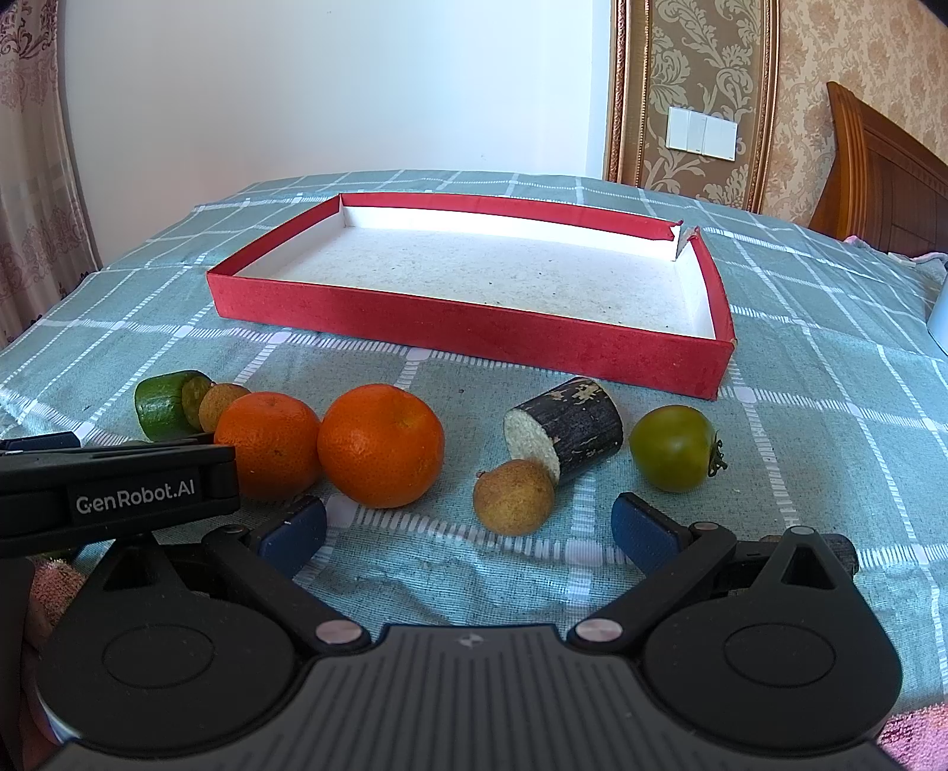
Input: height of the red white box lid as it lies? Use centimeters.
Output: 3.3 cm
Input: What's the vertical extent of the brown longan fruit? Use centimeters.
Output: 2.2 cm
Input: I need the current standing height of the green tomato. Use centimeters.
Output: 2.9 cm
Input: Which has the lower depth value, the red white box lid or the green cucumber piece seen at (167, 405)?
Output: the green cucumber piece
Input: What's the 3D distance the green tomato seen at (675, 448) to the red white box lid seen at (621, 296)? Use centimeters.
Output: 16.2 cm
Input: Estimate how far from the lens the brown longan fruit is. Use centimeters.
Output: 13.5 cm
